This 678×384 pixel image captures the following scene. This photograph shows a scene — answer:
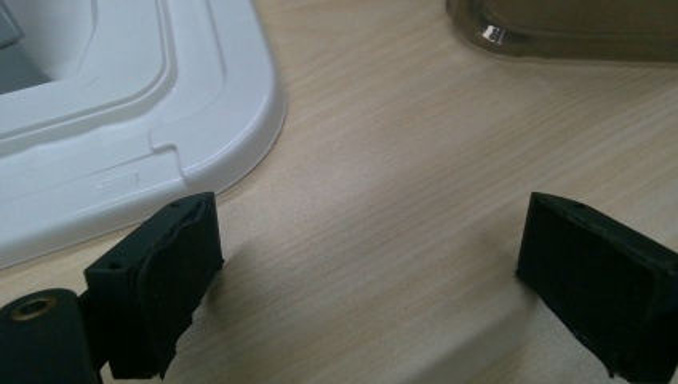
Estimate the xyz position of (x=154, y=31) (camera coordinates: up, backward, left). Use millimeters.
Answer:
(62, -134, 72)

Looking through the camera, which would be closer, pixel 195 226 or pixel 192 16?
pixel 195 226

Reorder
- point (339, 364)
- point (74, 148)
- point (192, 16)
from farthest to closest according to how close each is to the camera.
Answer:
point (192, 16) → point (74, 148) → point (339, 364)

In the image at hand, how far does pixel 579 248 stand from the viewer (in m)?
0.07

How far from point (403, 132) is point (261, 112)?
0.05 metres

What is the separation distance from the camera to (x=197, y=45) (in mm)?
135

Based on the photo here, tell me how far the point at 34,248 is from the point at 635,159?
0.19 meters

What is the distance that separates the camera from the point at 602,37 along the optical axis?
139mm

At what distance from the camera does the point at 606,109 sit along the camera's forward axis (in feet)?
0.42

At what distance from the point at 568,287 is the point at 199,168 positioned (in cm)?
10.0

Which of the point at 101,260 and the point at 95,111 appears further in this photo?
the point at 95,111

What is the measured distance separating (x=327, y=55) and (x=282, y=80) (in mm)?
22

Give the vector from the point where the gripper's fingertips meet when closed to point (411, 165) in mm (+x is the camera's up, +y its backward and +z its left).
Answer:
(16, -4, -15)

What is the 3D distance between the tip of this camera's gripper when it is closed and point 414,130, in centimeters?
3.6

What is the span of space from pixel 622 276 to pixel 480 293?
42mm

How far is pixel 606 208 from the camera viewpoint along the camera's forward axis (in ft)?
0.36

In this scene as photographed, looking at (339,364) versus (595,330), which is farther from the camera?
(339,364)

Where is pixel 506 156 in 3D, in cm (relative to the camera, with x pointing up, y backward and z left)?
(1.3, -11.9, -5.7)

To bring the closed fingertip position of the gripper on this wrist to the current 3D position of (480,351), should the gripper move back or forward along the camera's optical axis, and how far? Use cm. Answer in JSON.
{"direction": "back", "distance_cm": 2.1}

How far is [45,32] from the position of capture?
0.14 meters

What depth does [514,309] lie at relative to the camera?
0.318ft

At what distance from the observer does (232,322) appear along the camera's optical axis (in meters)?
0.10

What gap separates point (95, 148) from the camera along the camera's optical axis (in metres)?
0.11

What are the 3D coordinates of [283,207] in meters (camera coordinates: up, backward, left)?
(-0.005, -0.112, 0.018)

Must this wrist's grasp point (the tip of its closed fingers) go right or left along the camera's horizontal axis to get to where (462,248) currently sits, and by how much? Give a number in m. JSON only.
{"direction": "right", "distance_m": 0.028}

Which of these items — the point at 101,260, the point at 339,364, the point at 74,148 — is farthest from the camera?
the point at 74,148

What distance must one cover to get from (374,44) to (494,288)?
105 mm
